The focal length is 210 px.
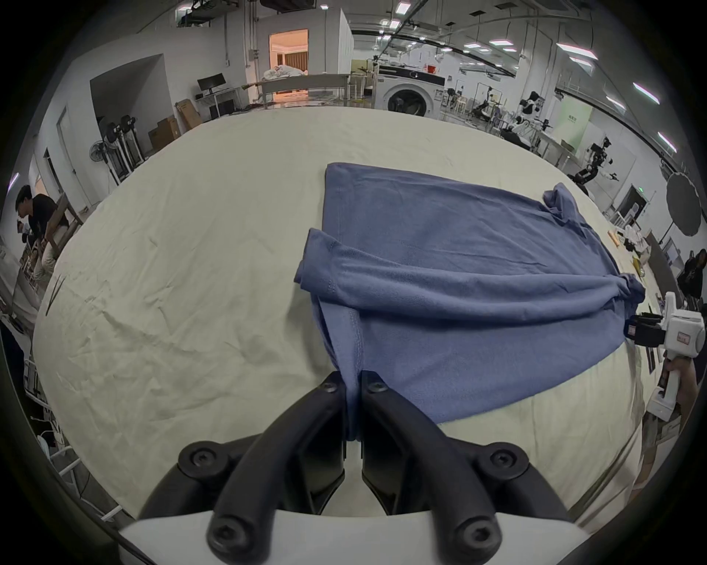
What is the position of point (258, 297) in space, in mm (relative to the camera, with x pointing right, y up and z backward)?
(-79, -12, -160)

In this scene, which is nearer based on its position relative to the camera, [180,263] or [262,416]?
[262,416]

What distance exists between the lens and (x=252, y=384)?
124 millimetres

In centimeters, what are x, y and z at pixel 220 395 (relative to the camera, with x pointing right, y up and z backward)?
(-9.6, -8.1, -11.6)

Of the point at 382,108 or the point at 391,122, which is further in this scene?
the point at 382,108

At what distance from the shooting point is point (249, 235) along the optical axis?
19.6 cm

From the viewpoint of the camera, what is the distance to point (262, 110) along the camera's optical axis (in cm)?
64.3

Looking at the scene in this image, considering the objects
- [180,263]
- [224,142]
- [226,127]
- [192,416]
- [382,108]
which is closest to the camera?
[192,416]

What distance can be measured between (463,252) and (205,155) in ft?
1.776

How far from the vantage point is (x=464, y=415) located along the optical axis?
130 mm

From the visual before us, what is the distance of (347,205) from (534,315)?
24.5 centimetres

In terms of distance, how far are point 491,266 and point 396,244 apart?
4.43 inches

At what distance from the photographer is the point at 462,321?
169 millimetres

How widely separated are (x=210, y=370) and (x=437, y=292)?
19.8 centimetres

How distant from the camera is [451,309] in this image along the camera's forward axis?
166 millimetres

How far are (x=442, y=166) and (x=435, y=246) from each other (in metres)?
0.220

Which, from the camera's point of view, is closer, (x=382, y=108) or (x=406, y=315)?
(x=406, y=315)

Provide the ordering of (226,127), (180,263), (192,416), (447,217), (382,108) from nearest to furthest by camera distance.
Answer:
(192,416), (180,263), (447,217), (226,127), (382,108)

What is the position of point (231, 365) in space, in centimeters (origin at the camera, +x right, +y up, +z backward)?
(-9.0, -6.1, -12.9)

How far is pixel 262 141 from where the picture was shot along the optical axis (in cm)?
36.3

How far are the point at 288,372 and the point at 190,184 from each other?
354 mm

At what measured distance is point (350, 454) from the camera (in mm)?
118

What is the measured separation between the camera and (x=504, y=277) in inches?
7.44
